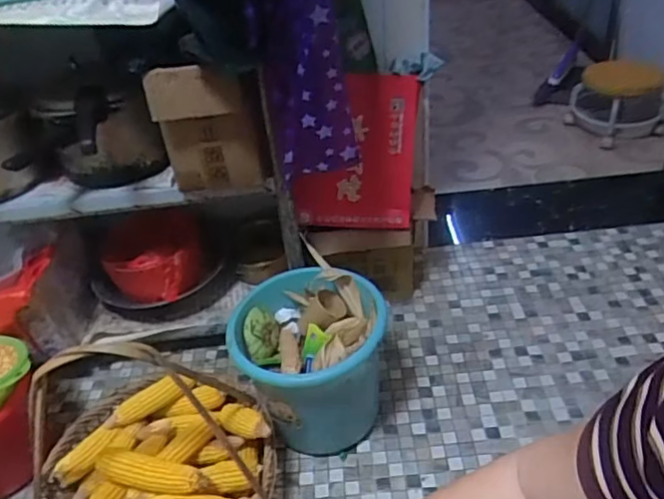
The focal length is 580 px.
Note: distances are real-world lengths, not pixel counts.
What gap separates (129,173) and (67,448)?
53.4cm

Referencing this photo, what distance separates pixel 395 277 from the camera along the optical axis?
143.7cm

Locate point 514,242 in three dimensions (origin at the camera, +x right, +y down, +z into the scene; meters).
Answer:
(0.476, -0.019, 1.510)

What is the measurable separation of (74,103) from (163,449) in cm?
64.1

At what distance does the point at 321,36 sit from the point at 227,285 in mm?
664

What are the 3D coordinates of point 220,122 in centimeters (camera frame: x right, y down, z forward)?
(-18.9, -21.7, 98.9)

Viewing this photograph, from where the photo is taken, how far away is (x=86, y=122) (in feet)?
3.384

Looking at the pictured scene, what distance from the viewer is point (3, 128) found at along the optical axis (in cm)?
101.1

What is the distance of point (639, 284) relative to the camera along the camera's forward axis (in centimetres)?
134.0

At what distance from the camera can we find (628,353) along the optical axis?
1.219 m

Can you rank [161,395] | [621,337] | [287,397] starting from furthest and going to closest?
[621,337], [161,395], [287,397]

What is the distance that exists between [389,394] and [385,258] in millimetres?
350

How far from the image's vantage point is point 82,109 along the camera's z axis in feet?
3.306

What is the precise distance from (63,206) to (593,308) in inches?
45.36

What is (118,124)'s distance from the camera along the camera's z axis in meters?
1.038

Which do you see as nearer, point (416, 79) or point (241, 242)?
point (416, 79)

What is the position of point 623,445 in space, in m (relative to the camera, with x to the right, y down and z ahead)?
(0.164, 0.110, 0.326)

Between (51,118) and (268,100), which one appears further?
(51,118)

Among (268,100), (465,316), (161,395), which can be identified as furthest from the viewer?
(465,316)

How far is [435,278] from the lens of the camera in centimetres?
145.3

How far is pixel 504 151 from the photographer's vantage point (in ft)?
5.808

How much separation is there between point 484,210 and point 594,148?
15.58 inches

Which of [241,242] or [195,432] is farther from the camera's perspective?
[241,242]
